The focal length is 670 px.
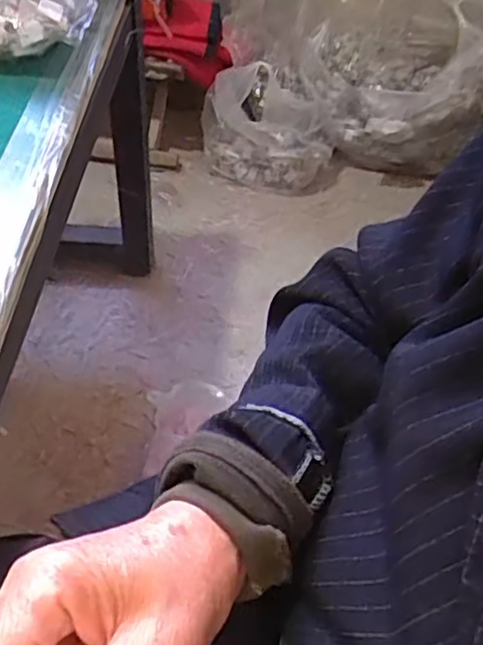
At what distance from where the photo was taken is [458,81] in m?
1.315

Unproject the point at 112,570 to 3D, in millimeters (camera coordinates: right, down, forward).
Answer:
(-45, 86, 238)

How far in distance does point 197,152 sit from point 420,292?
1.449 m

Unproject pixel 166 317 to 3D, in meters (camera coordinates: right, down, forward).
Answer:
(-0.143, -0.010, 1.275)

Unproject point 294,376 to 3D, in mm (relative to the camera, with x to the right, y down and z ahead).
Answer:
(26, 26, 327)

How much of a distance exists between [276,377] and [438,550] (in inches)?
5.20

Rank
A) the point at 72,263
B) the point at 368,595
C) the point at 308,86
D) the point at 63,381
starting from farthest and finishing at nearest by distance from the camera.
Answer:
the point at 308,86 → the point at 72,263 → the point at 63,381 → the point at 368,595

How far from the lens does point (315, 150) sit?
4.925 ft

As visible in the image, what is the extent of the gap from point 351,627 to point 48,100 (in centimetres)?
62.3

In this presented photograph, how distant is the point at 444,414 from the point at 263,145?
132.5 cm

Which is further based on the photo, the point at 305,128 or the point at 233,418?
the point at 305,128

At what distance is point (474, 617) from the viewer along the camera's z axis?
0.207 m

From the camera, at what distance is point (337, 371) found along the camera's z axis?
0.329 m

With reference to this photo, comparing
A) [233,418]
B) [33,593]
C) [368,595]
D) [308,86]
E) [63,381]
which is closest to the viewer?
[33,593]

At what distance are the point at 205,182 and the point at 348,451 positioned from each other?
1.351 m

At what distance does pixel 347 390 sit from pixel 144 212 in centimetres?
102.1

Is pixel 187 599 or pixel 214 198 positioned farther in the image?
pixel 214 198

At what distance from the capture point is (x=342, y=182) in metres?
1.530

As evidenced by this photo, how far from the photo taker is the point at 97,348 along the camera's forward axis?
1.229m

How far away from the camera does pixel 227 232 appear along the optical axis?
1.451 metres

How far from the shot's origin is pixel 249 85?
4.752 feet

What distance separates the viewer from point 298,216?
1.484 metres

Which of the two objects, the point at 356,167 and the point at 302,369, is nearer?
the point at 302,369
